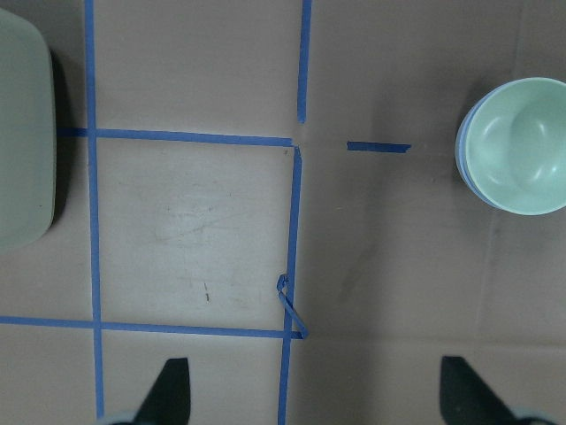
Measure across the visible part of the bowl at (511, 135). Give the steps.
True size ≈ 12.9 cm
Edges: (510, 81), (510, 212)
Apparent size = 212 − 81 = 131 px
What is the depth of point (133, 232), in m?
0.492
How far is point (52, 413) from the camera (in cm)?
53.7
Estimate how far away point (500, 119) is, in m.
0.456
